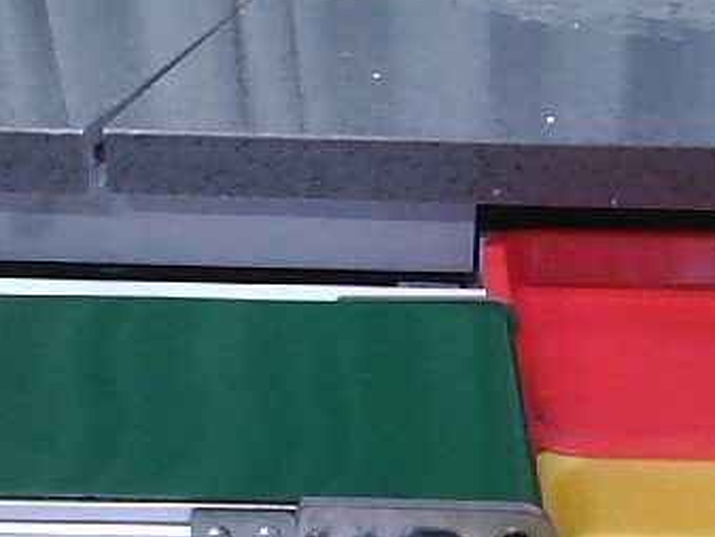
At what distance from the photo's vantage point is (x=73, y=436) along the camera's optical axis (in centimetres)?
35.9

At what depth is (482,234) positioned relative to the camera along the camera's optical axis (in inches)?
25.06

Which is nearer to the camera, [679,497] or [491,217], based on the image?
[679,497]

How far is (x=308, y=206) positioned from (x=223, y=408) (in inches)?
10.80

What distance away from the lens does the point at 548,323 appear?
23.13 inches

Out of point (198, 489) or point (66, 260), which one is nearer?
point (198, 489)

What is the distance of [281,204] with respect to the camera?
63.5cm

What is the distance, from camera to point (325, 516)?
0.320 meters

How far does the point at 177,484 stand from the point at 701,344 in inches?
13.23

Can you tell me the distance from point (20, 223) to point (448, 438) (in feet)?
1.287

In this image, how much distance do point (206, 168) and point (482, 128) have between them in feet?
0.537

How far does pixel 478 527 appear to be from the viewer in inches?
12.51

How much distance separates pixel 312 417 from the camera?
0.369 meters

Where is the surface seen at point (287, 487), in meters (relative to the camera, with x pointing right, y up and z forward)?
(-0.022, -0.069, 0.329)

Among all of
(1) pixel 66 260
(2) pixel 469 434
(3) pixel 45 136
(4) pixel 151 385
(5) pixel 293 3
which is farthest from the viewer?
(5) pixel 293 3

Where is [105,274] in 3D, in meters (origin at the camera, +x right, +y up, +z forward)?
(-0.159, -0.004, 0.669)

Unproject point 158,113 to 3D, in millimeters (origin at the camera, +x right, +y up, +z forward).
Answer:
(-121, 94, 651)

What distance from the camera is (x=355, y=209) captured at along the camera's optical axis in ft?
2.074

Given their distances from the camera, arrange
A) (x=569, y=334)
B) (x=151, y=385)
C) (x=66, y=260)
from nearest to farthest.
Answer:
1. (x=151, y=385)
2. (x=569, y=334)
3. (x=66, y=260)

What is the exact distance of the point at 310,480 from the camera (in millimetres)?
332

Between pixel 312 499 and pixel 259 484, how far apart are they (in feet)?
0.063

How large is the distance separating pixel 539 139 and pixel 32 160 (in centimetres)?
29.3

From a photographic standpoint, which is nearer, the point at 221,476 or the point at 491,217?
the point at 221,476
